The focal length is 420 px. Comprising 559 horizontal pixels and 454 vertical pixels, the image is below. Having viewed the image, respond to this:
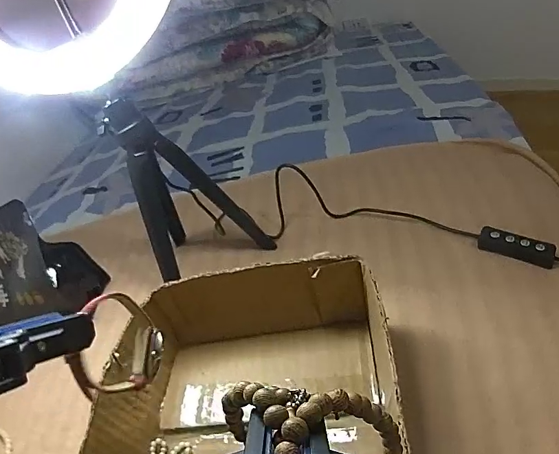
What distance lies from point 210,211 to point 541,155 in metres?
0.98

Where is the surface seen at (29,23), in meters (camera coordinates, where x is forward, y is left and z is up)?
(0.270, 0.197, 0.176)

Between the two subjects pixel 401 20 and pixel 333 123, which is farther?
pixel 401 20

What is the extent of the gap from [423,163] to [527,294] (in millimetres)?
222

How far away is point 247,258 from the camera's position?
1.337ft

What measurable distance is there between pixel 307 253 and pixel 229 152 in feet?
1.08

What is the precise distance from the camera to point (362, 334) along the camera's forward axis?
0.28 meters

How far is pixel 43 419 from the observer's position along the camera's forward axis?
0.30 m

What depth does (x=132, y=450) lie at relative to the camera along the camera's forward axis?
0.754 feet

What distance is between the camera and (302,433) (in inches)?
3.84

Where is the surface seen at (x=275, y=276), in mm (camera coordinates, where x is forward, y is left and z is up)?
(285, 3, -33)

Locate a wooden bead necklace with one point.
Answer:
(314, 404)

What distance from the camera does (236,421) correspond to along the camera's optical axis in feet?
0.39

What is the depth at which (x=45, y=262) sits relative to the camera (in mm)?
360

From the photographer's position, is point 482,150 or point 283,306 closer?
point 283,306

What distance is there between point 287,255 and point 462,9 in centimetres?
136.0

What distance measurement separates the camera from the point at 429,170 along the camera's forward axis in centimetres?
44.9

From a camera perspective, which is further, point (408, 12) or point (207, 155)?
point (408, 12)
